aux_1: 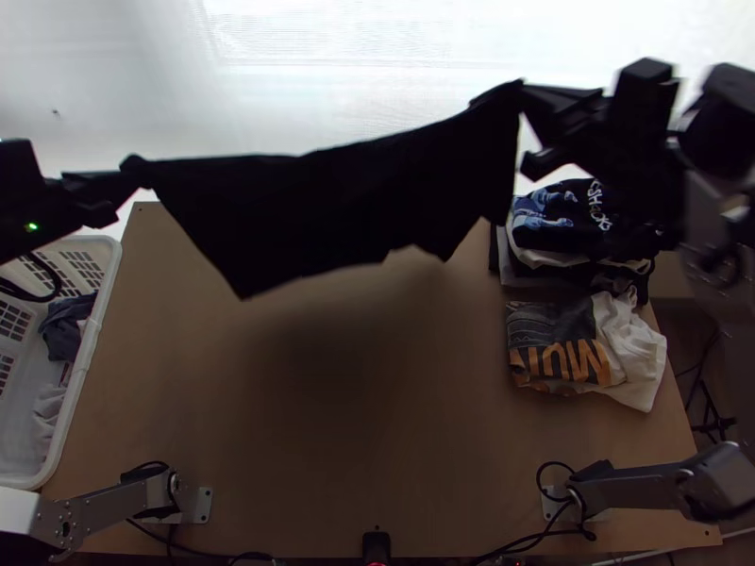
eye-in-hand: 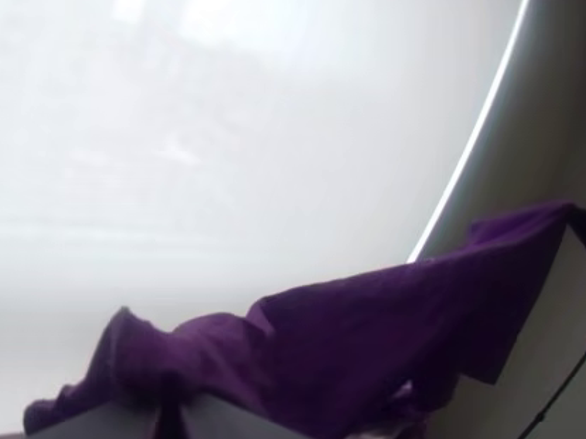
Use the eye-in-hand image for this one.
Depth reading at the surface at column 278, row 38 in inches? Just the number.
27.2

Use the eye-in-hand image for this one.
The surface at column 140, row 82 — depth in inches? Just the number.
22.6

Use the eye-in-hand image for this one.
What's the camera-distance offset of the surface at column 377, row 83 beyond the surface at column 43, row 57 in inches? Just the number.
16.3

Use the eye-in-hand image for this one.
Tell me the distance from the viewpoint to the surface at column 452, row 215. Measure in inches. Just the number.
52.4

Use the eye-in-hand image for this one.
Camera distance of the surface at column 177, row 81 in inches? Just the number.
24.0

